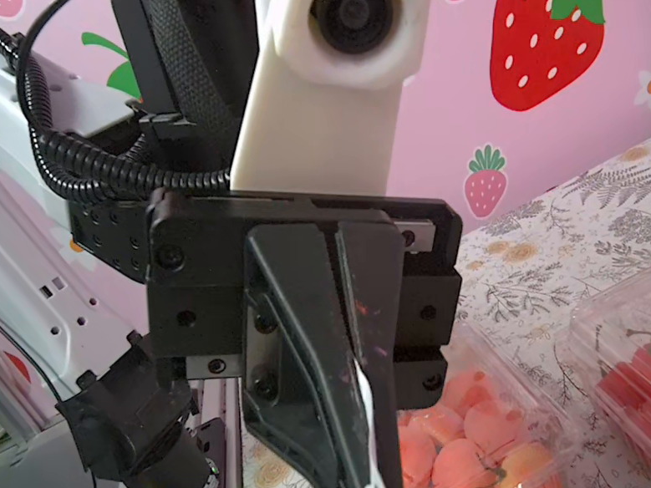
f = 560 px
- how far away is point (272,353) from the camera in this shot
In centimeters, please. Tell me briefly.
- From the viewpoint of this photo, point (272,353) is 17.5 centimeters away.
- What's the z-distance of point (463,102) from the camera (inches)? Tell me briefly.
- The distance from the camera to point (463,102) is 30.6 inches.
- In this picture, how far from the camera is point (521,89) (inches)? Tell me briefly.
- Seen from the camera, point (521,89) lies at a depth of 31.0 inches.
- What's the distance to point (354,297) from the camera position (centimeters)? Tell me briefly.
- Point (354,297) sits 16.1 centimeters from the camera.
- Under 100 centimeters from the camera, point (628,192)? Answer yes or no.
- Yes.
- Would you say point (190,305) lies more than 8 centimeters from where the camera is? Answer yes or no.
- Yes.
